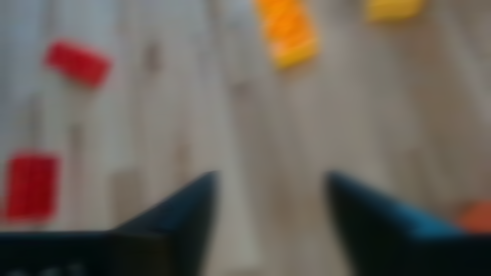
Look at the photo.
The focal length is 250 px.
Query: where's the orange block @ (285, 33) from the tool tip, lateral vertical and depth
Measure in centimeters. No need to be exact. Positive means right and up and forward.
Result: 2, 6, 10
